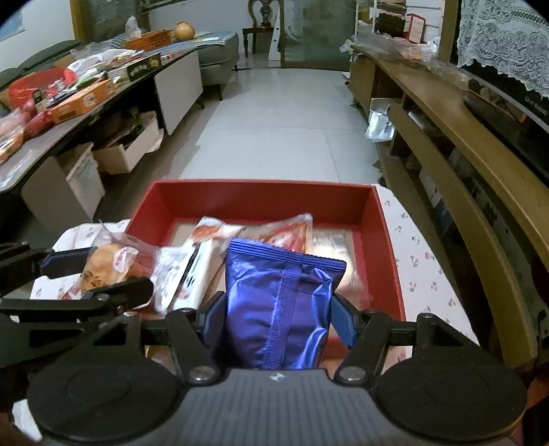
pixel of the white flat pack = (201, 261)
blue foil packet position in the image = (280, 305)
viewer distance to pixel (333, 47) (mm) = 1918
